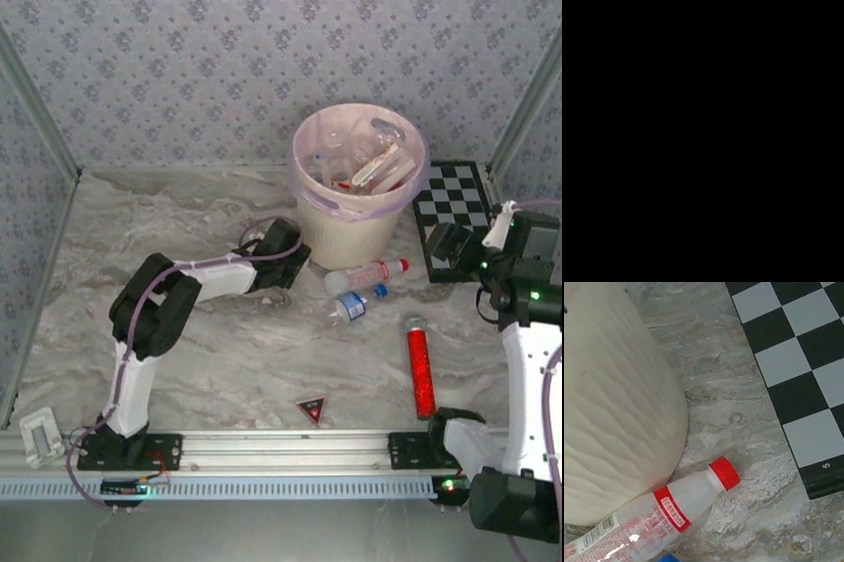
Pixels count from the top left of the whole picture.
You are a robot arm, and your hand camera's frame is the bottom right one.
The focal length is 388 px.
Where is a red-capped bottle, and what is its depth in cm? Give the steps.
Pixel: (629, 534)
Edges: (623, 507), (655, 555)
Size in the image = sqrt((655 - 623)**2 + (555 - 507)**2) = 58 px
Real size ~ 5.1 cm
Distance = focal length * real size / size in the image = 388 * 5.1 / 58 = 34.1 cm
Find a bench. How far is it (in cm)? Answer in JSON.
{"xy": [747, 495], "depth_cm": 36.2}
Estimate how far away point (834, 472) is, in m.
0.30
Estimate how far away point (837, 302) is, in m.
0.35
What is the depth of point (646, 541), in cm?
34.4
